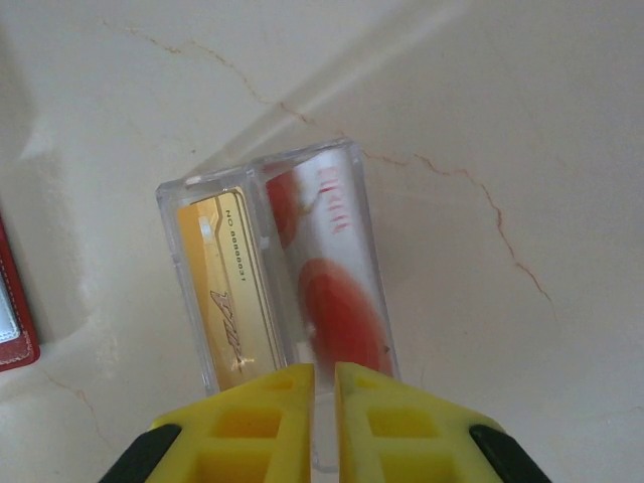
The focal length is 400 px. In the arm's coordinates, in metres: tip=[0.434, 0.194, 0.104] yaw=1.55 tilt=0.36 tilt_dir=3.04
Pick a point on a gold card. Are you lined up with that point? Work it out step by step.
Gold card: pixel (213, 225)
Going straight down, the gripper lands at: (318, 295)
Error right in the picture ≈ -0.038 m
Error up in the picture ≈ 0.034 m
Picture right, in the arm's axes = (cos(yaw), sin(yaw)) = (cos(1.55), sin(1.55)) = (0.021, 1.000)
Picture up, in the arm's axes = (-sin(yaw), cos(yaw)) = (-1.000, 0.021)
Move = error right * picture right + error up * picture up = -0.038 * (0.021, 1.000) + 0.034 * (-1.000, 0.021) = (-0.035, -0.037) m
New position = tip + move = (0.434, 0.194) + (-0.035, -0.037) = (0.399, 0.157) m
Distance to move = sqrt((-0.035)^2 + (-0.037)^2) = 0.051 m
Lined up (within 0.02 m)? 0.051 >= 0.02, so no
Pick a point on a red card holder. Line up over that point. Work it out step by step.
Red card holder: pixel (21, 351)
Going straight down, the gripper lands at: (318, 295)
Error right in the picture ≈ -0.133 m
Error up in the picture ≈ -0.025 m
Picture right, in the arm's axes = (cos(yaw), sin(yaw)) = (cos(1.55), sin(1.55)) = (0.021, 1.000)
Picture up, in the arm's axes = (-sin(yaw), cos(yaw)) = (-1.000, 0.021)
Move = error right * picture right + error up * picture up = -0.133 * (0.021, 1.000) + (-0.025) * (-1.000, 0.021) = (0.022, -0.134) m
New position = tip + move = (0.434, 0.194) + (0.022, -0.134) = (0.456, 0.060) m
Distance to move = sqrt(0.022^2 + (-0.134)^2) = 0.136 m
Already lined up (within 0.02 m)? 0.136 >= 0.02, so no
